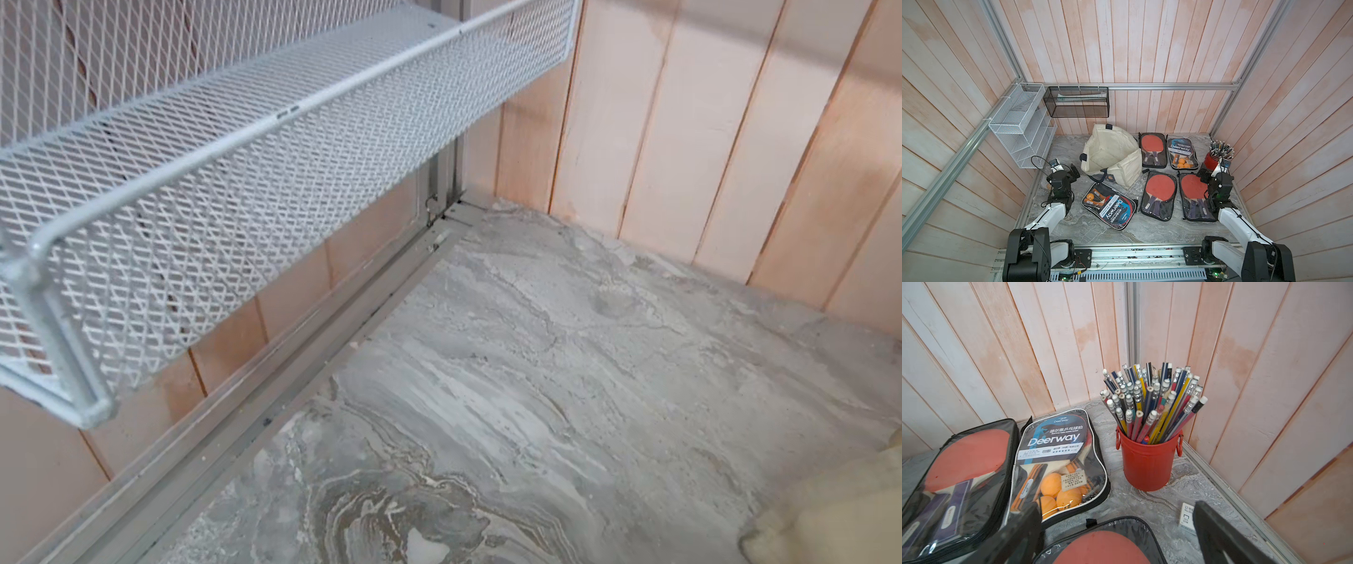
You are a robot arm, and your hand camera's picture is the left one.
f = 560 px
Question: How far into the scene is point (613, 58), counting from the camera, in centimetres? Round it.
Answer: 43 cm

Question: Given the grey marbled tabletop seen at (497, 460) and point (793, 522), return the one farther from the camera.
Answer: the grey marbled tabletop seen at (497, 460)

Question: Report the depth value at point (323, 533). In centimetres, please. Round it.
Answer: 27 cm

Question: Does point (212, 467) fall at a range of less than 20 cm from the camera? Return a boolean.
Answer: false

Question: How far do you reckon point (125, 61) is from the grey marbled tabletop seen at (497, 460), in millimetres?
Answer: 229 mm

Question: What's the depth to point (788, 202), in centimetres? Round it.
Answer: 41 cm

